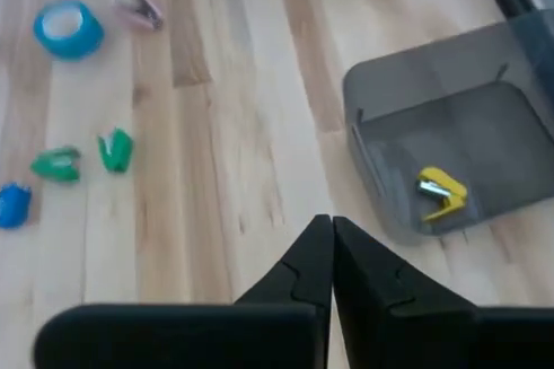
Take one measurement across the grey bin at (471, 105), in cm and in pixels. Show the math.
Real span ≈ 15.2 cm
Edge pixels: (474, 31), (524, 204)
Span in the image = sqrt((524 - 474)^2 + (204 - 31)^2) = 180 px
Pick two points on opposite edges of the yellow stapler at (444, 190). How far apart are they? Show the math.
Real span ≈ 3.2 cm
Edge pixels: (425, 194), (465, 187)
Span in the image = sqrt((465 - 425)^2 + (194 - 187)^2) = 41 px
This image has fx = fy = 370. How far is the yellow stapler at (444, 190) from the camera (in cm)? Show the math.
Distance from the camera = focal length * real span / span in the image = 370 * 3.2 / 41 = 28.9 cm
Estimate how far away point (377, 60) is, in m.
0.28
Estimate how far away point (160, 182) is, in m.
0.34
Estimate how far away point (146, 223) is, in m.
0.32
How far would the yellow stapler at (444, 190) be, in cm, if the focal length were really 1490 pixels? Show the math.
Distance from the camera = focal length * real span / span in the image = 1490 * 3.2 / 41 = 116.3 cm
